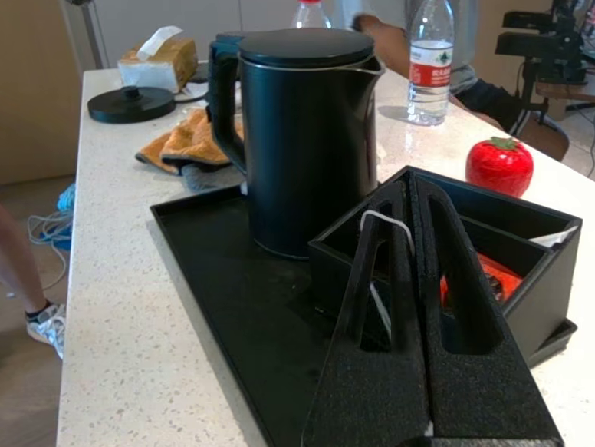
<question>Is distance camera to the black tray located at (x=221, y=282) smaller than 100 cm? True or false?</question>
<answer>True</answer>
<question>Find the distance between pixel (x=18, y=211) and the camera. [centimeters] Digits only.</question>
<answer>243.3</answer>
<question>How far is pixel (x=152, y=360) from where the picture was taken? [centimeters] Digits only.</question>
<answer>39.0</answer>
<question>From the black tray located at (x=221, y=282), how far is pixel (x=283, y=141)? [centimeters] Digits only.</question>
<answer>13.9</answer>
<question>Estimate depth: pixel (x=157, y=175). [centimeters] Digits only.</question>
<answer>66.4</answer>
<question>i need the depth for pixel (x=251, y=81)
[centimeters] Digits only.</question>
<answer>41.5</answer>
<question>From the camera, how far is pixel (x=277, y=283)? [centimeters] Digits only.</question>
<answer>44.8</answer>
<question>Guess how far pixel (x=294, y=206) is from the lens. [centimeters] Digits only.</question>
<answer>45.0</answer>
